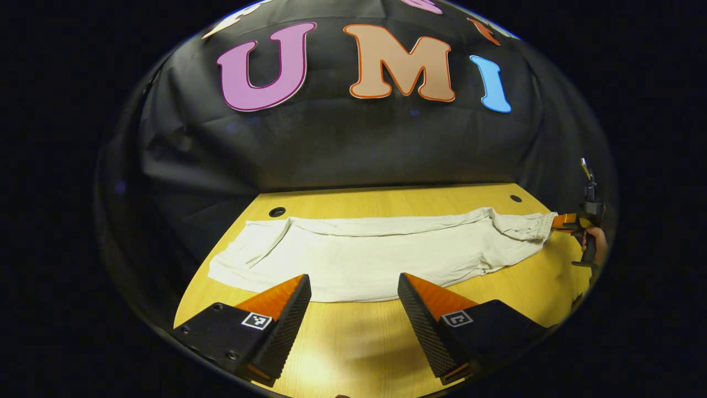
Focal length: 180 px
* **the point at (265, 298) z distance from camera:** 0.08m
